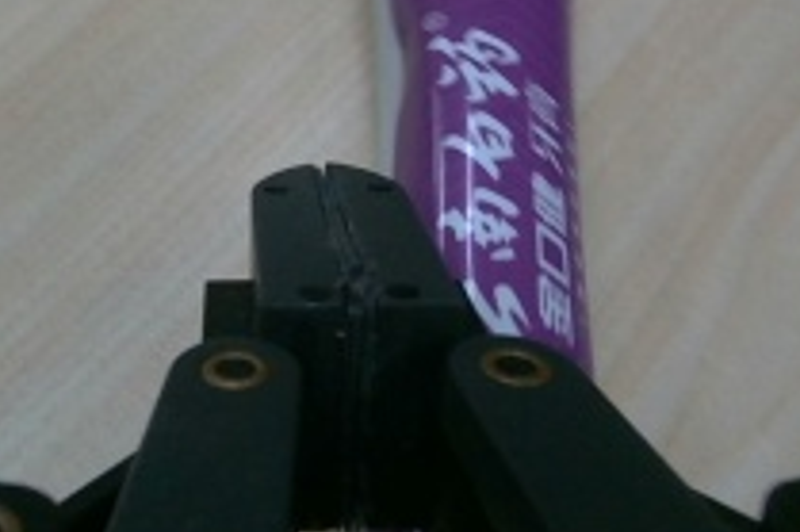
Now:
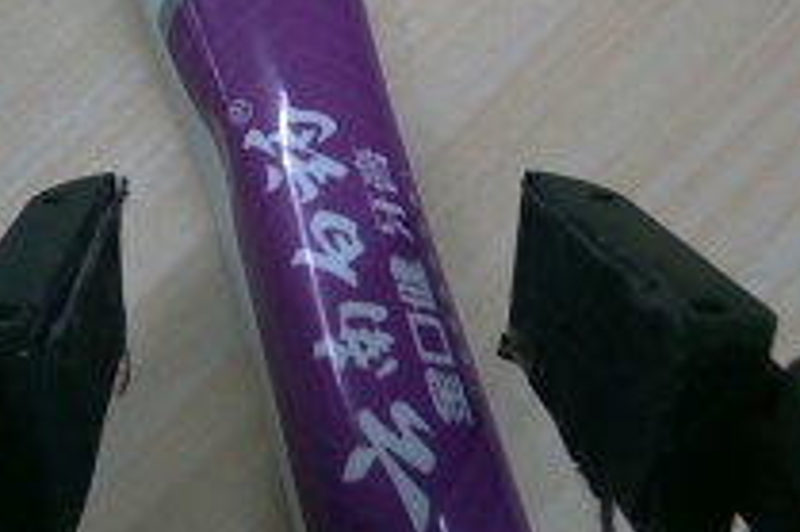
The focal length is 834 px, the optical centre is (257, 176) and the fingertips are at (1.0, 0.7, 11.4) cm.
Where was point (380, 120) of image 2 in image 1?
[558, 71]
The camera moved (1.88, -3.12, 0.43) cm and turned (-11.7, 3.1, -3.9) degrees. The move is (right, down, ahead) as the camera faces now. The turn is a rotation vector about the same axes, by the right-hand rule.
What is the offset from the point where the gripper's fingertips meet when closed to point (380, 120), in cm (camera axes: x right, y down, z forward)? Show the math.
In image 1: (558, 71)
Lens distortion: small
Without the rotation = (558, 71) rotated by (11.7, -3.1, 3.9) degrees = (533, -85)
Parallax in y = -85 − 120 = -205 px
Pixels from centre = -85 − 176 = -261 px
Depth = (focal length × move down − pixels from centre × move ahead) ÷ parallax = (834 × (-3.12) − (-261) × 0.43) ÷ (-205) = (-2602.08 − (-112.23)) ÷ (-205) = -2489.85 ÷ (-205) = 12.1 cm
Right of the camera = (x − centre x) × depth ÷ focal length = (380 − 257) × 12.1 ÷ 834 = 1.8 cm
Down from the camera = (y − centre y) × depth ÷ focal length = (120 − 176) × 12.1 ÷ 834 = -0.8 cm
Offset = (right, down, depth) − fingertips = (1.8, -0.8, 12.1) − (1.0, 0.7, 11.4) = (0.8, -1.5, 0.7) cm
Between the fingers? maybe
